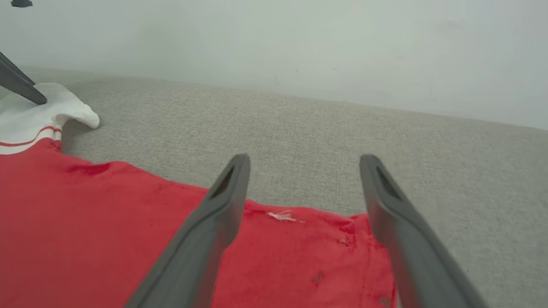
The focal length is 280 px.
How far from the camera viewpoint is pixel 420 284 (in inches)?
2.40

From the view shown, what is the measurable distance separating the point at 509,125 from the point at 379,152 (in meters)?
0.20

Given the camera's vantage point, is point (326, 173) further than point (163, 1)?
No

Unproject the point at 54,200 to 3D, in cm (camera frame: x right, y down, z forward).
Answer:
(-16.1, 3.4, 21.7)

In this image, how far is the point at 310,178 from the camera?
22.6 cm

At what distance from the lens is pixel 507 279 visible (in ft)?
0.52

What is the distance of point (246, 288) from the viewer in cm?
16.1

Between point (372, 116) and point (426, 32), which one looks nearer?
point (372, 116)

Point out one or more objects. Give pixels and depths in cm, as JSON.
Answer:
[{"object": "white wall", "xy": [337, 30], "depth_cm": 43.4}]

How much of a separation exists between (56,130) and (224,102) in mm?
165

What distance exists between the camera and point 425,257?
0.07 meters

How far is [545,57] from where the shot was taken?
1.193 feet

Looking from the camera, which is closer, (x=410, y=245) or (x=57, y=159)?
(x=410, y=245)

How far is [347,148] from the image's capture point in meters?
0.26

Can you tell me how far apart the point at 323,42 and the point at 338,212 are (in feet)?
1.13

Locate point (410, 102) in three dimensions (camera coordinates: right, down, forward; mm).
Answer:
(244, -93, 470)

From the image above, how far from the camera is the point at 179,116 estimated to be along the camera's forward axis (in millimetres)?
308

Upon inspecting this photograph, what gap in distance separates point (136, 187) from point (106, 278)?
70 mm
